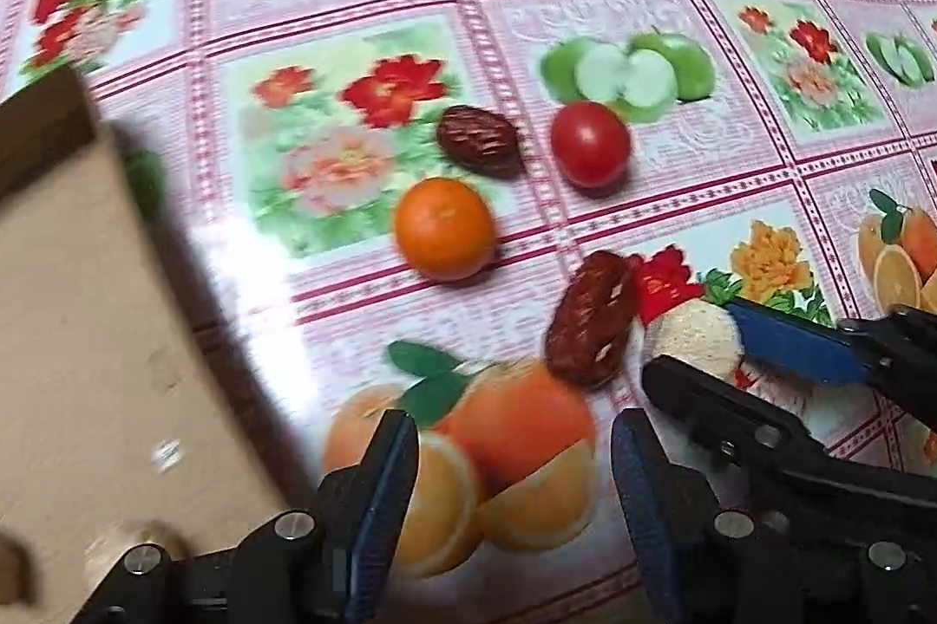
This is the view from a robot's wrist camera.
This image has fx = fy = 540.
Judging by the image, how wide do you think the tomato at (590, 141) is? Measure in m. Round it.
0.03 m
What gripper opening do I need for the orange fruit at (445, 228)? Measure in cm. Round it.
3 cm
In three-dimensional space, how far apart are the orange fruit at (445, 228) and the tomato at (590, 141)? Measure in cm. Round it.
6 cm
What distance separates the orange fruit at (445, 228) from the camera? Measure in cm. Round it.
16 cm
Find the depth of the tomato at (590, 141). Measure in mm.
180 mm
